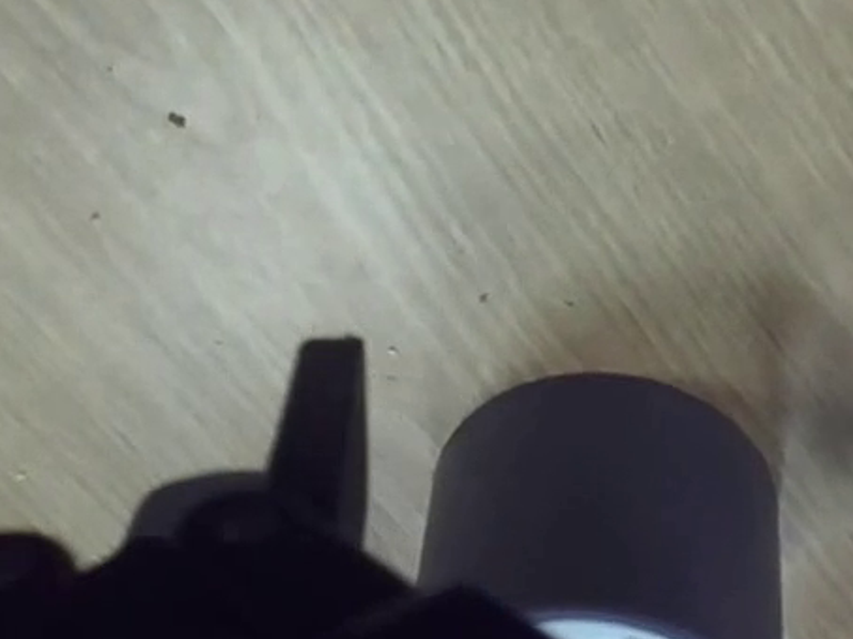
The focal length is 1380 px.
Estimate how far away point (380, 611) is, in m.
0.097
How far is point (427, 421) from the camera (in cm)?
38.2
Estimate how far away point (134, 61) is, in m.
0.338
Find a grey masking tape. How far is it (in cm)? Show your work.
Position in the image: (605, 504)
Opposite edges: (439, 452), (778, 558)
Apparent size = √((778 - 439)² + (558 - 452)²) = 355 px
Real size ≈ 9.2 cm
Depth = focal length · real size / apparent size = 1380 · 9.2 / 355 = 35.8 cm
